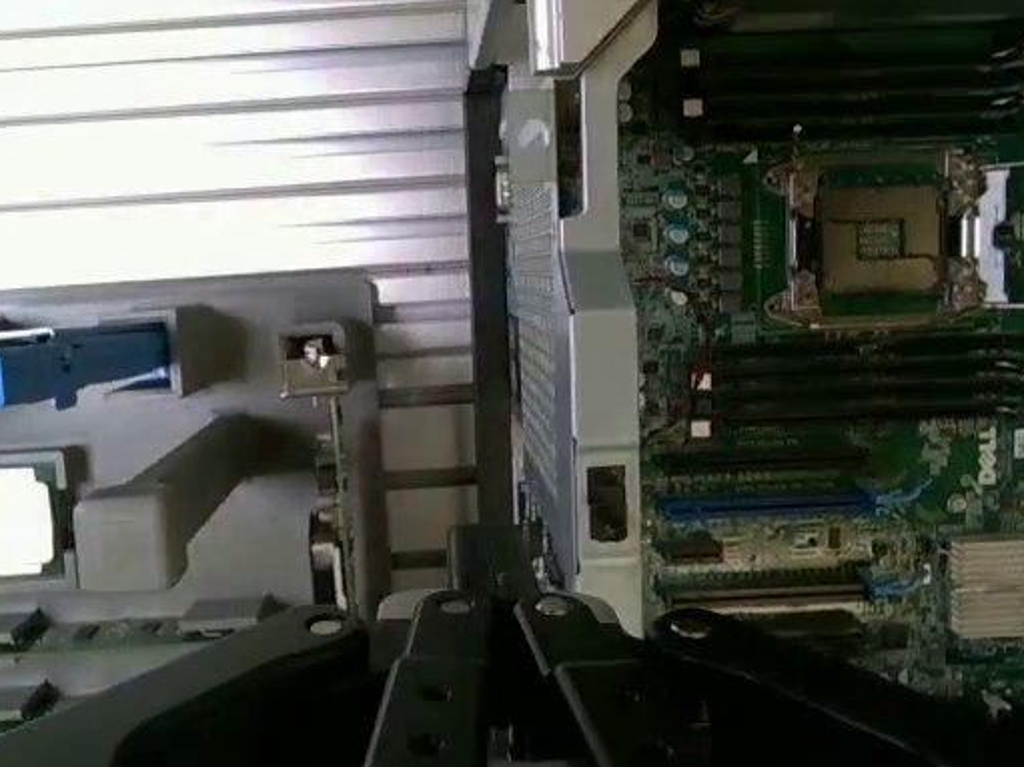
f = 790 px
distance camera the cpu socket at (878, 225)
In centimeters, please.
around 34.6 centimeters

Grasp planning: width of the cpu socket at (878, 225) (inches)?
around 3.2 inches

